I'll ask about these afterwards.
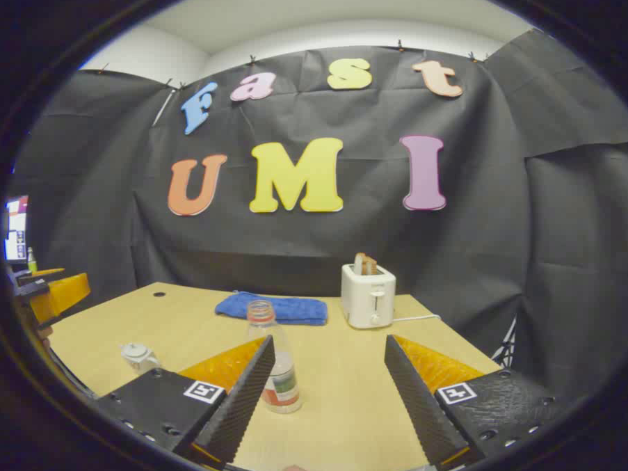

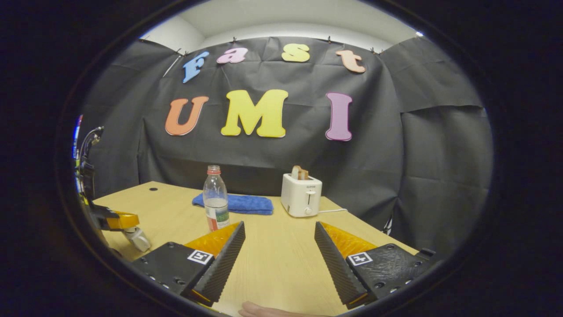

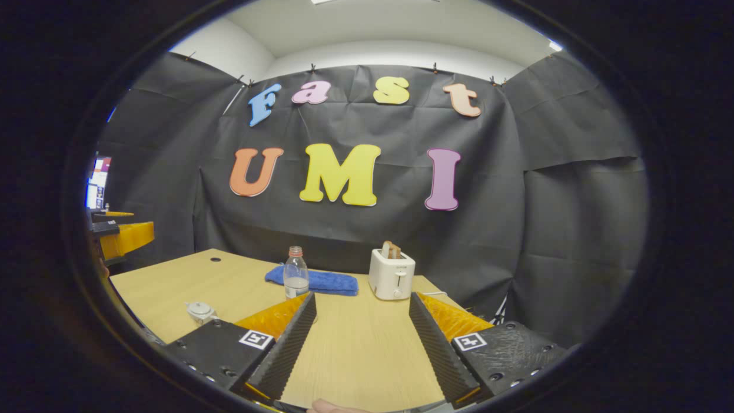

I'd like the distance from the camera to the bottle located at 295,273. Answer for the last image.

370 mm

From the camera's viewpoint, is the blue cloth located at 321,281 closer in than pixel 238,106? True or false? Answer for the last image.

true

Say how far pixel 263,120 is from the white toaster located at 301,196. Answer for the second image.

476 mm

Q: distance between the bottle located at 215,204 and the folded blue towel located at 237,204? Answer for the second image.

275 mm

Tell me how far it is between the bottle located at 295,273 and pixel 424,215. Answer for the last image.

595 mm

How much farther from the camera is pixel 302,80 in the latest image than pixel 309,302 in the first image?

228 mm

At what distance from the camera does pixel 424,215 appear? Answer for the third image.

787 mm

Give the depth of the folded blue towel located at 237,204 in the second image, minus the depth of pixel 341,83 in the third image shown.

-358 mm

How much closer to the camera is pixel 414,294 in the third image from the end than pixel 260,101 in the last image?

191 mm

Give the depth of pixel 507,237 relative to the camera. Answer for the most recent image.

679 mm

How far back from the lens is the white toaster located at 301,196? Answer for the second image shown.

507 mm

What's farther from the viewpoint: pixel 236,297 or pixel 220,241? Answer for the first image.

pixel 220,241

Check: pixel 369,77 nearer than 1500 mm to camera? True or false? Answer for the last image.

true

